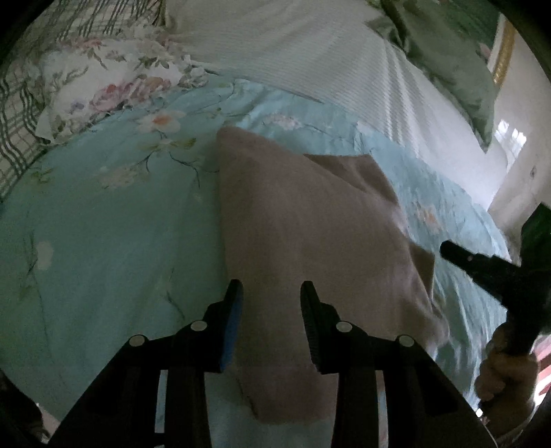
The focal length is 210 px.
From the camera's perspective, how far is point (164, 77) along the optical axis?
1.124 feet

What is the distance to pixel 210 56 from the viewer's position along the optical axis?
0.416m

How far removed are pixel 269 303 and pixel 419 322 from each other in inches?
6.30

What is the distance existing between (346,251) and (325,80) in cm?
49.3

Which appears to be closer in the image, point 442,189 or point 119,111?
point 119,111

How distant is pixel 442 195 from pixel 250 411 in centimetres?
63.7

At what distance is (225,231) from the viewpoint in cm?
18.2

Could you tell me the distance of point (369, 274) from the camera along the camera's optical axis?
17.6 centimetres

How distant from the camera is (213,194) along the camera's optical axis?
231 millimetres

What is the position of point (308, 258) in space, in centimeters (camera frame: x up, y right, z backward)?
(-2.2, 2.9, -16.2)

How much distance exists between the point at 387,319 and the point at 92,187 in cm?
34.7

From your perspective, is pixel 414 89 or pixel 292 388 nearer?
pixel 292 388

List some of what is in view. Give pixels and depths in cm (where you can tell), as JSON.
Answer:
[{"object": "green pillow", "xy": [448, 59]}, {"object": "folded pale pink garment", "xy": [303, 224], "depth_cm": 18.1}, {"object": "floral pillow", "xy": [103, 86]}, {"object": "light blue floral bedspread", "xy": [114, 241], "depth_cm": 16.0}, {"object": "white striped pillow", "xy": [310, 52], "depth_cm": 38.8}]

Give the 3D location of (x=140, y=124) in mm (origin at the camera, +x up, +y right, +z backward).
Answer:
(182, -224, -282)

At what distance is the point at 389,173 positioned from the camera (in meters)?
0.425

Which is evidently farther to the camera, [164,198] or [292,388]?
[164,198]

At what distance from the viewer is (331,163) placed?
0.933ft

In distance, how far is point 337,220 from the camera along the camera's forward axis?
0.655ft
